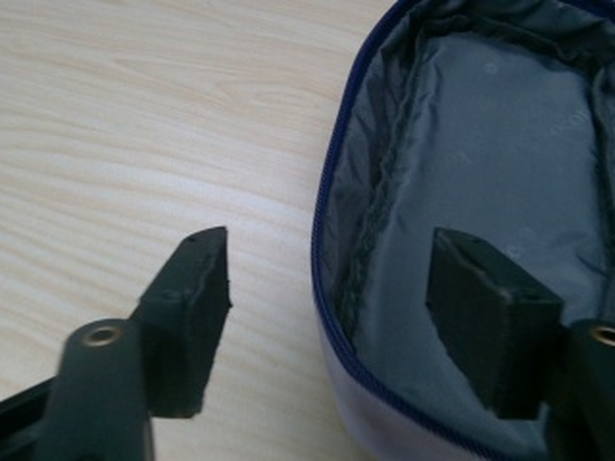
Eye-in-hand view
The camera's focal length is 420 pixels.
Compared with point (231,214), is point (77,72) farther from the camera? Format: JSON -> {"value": true}
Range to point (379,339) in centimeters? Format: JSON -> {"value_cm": 15.7}
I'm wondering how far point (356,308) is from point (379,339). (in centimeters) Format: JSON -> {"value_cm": 1.5}
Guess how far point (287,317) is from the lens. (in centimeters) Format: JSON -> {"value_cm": 16.6}
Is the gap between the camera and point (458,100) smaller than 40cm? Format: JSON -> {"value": true}
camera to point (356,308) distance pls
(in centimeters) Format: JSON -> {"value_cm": 16.4}
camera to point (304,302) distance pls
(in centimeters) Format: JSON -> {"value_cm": 16.9}
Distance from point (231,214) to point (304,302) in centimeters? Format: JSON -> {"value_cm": 5.5}
